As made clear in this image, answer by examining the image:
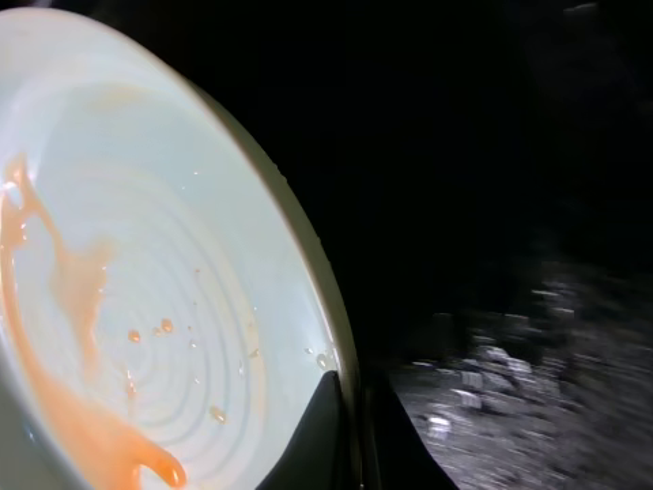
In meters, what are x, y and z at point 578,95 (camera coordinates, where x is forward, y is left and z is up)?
(0.119, -0.070, 0.041)

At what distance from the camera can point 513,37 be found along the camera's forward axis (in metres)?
0.125

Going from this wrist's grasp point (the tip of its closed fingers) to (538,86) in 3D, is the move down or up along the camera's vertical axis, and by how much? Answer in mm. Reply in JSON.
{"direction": "up", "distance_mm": 80}

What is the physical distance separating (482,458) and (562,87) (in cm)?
12.1

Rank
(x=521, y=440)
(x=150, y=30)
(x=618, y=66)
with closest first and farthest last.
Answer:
1. (x=618, y=66)
2. (x=521, y=440)
3. (x=150, y=30)

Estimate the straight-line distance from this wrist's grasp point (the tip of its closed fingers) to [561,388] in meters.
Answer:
0.079

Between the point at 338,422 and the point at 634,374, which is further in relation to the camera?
the point at 634,374

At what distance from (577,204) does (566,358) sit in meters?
0.046

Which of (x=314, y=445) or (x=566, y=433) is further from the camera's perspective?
(x=566, y=433)

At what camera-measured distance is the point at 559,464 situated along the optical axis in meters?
0.136

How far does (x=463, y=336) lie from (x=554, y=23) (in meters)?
0.097

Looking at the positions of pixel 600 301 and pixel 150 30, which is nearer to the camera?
pixel 600 301

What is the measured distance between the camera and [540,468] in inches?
5.47

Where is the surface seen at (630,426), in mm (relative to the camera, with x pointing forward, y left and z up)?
(124, -88, -53)

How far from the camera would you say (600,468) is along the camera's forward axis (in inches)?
5.12

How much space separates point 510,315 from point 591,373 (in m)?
0.028

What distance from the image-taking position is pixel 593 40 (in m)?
0.114

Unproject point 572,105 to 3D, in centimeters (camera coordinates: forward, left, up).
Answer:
(12.1, -6.9, 3.9)

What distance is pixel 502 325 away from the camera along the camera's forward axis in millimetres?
139

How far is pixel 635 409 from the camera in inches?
4.84

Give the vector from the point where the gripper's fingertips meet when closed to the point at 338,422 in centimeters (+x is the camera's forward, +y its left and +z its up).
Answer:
(-2.5, 0.1, 0.6)

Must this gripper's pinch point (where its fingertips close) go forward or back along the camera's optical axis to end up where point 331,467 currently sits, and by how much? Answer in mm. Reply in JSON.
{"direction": "back", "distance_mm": 36}

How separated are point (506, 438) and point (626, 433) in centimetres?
3.5

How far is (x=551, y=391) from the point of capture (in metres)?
0.134

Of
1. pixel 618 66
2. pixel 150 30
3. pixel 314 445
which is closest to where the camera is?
pixel 314 445

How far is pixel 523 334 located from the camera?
13.6 centimetres
